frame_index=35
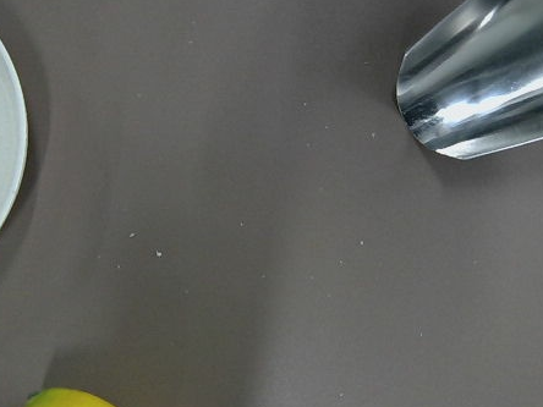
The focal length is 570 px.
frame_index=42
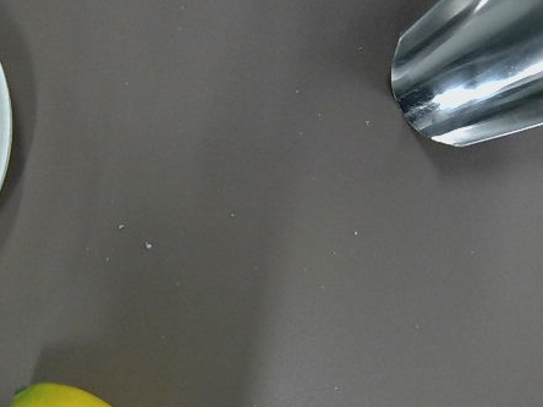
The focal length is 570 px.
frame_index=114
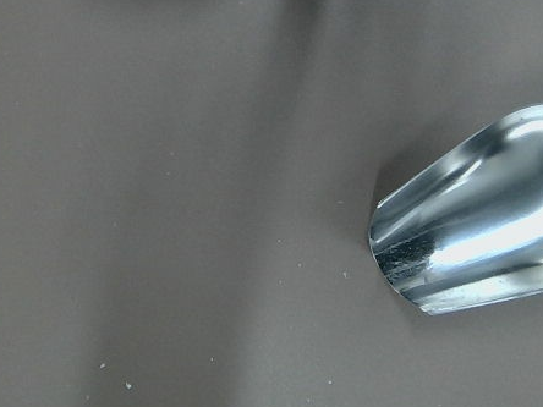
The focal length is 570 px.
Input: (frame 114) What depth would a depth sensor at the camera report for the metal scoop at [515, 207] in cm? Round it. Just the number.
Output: 31
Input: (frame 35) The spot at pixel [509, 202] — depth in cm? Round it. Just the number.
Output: 32
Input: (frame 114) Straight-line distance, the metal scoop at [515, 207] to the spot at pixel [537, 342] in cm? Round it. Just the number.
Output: 9
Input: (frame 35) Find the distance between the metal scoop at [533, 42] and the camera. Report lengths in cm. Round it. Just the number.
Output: 30
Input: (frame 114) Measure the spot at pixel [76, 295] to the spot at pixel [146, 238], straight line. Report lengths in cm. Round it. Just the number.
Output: 5
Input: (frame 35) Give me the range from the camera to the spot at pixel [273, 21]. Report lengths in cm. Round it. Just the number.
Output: 33
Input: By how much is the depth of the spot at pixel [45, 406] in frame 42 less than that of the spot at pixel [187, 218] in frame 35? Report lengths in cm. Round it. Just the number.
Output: 4
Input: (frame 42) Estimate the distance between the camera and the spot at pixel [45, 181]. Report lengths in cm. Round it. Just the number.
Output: 33
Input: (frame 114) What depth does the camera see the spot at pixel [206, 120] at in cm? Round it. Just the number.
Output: 34
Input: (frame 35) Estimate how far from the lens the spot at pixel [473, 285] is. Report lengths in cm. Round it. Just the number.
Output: 33
